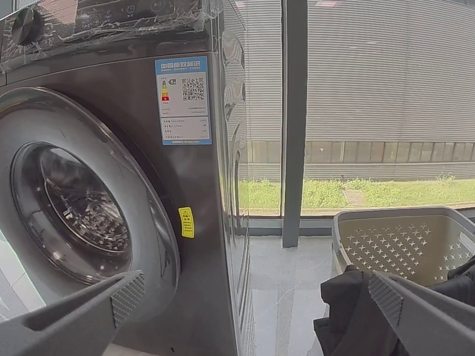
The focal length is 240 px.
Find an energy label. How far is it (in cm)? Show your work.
Pixel: (183, 107)
Opposite edges: (180, 57), (185, 144)
Span in pixels = sqrt((185 - 180)^2 + (144 - 57)^2) = 87 px
Real span: about 10.9 cm
Distance = focal length * real span / span in pixels = 240 * 10.9 / 87 = 30.1 cm
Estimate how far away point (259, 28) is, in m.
0.841
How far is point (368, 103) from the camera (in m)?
0.910
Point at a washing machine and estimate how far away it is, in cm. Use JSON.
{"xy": [106, 97], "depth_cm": 29.5}
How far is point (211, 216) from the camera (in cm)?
34.3
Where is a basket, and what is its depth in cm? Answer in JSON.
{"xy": [418, 245], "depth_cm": 59.9}
